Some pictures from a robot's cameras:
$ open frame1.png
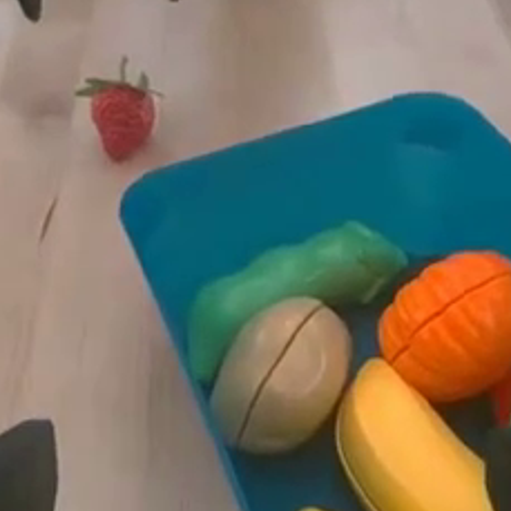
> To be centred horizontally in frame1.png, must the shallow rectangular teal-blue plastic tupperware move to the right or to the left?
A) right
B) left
B) left
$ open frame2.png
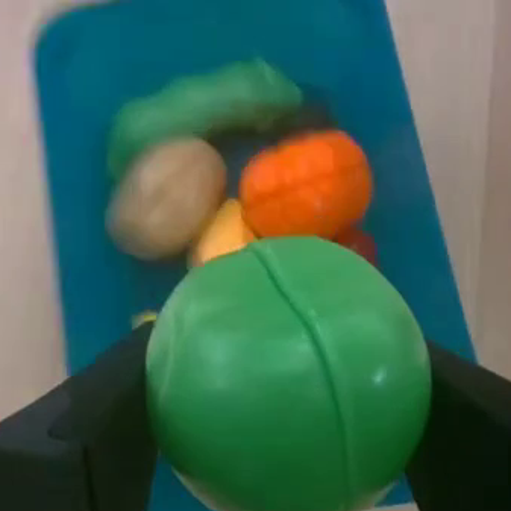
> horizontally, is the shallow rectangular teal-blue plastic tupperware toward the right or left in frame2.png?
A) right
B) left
B) left
